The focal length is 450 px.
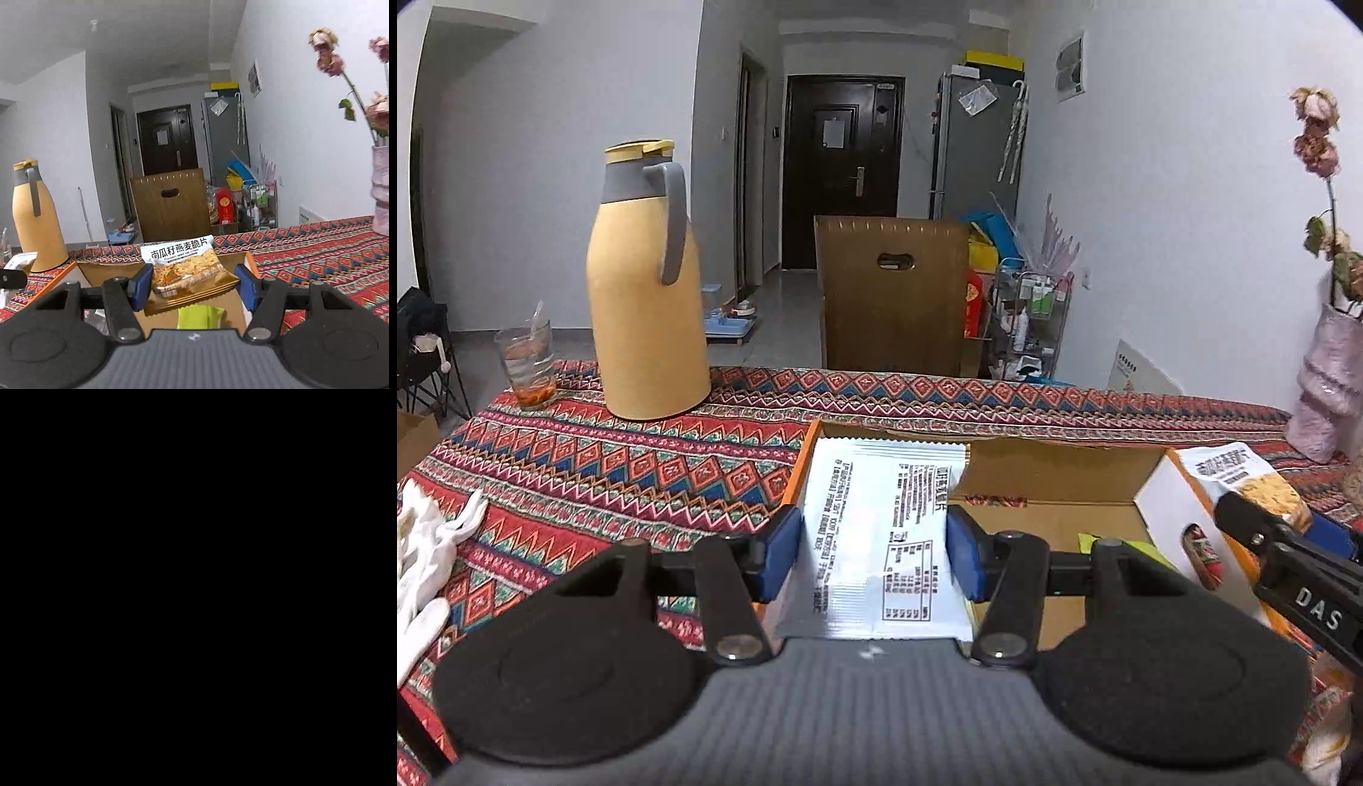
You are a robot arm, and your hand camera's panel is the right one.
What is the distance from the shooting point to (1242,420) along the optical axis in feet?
1.831

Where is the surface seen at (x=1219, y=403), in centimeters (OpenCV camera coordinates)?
(58.5, -0.2, 59.8)

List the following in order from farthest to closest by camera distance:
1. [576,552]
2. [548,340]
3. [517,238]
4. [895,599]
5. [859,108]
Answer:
1. [859,108]
2. [517,238]
3. [548,340]
4. [576,552]
5. [895,599]

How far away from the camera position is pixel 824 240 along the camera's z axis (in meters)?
1.005

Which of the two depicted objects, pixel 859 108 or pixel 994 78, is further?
pixel 859 108

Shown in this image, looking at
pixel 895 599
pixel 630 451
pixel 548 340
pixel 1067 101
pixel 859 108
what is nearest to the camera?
pixel 895 599

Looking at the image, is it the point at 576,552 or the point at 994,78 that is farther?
the point at 994,78

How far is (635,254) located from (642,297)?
0.046 m

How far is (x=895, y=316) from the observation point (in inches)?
43.20

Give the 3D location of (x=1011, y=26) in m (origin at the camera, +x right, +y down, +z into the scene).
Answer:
(1.054, -2.858, 2.404)

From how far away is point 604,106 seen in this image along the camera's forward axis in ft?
6.334

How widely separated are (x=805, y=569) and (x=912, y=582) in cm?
3.5

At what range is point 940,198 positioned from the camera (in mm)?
2684

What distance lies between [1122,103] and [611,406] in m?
1.856

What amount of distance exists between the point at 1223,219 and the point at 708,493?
4.159ft

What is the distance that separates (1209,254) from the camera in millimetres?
904

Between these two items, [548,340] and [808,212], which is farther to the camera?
[808,212]

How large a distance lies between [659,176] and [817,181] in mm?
4365

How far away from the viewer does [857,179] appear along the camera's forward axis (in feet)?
13.821

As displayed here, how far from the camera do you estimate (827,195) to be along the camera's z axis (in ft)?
14.029

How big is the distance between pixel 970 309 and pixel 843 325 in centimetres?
91.0

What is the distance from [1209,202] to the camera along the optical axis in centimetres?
87.6

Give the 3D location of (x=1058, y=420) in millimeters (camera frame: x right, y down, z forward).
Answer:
(231, 20, 533)
